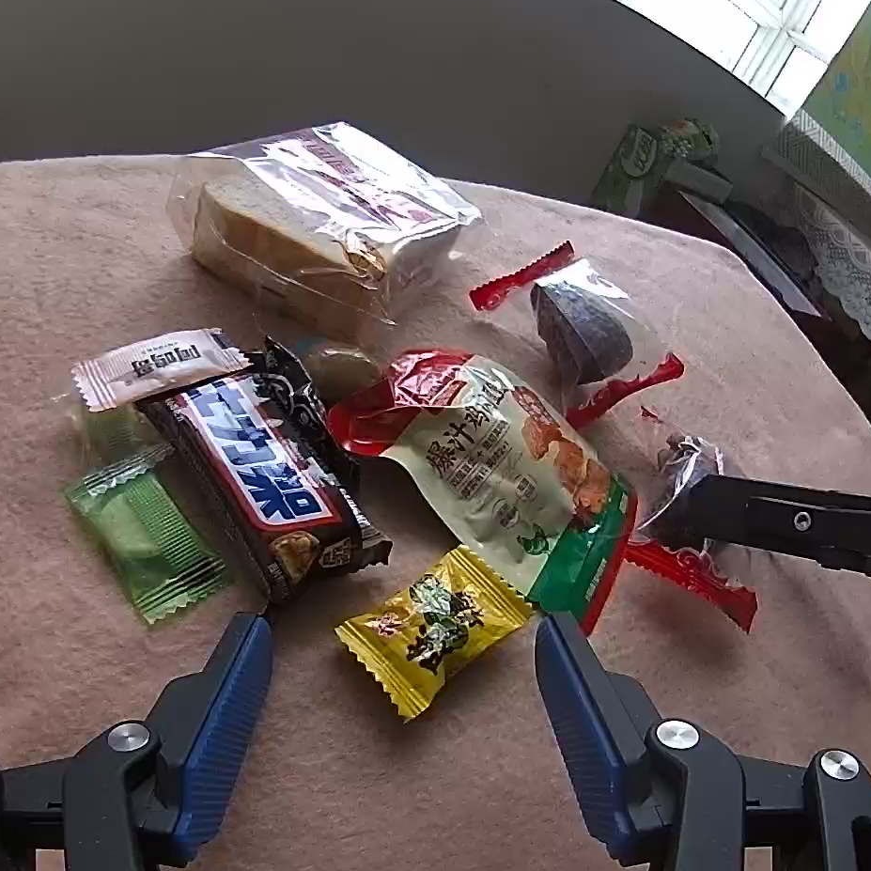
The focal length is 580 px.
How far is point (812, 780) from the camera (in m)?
0.06
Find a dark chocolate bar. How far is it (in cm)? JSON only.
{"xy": [263, 480], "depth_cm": 13.3}
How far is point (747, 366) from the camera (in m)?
0.31
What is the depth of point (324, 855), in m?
0.10
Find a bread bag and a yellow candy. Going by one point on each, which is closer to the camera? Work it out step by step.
Bread bag: pixel (324, 226), depth ≈ 17.5 cm
Yellow candy: pixel (432, 635), depth ≈ 13.0 cm
Compare the depths: 13.0 < 17.5
Closer: yellow candy
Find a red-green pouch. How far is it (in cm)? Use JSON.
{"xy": [503, 471], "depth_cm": 17.0}
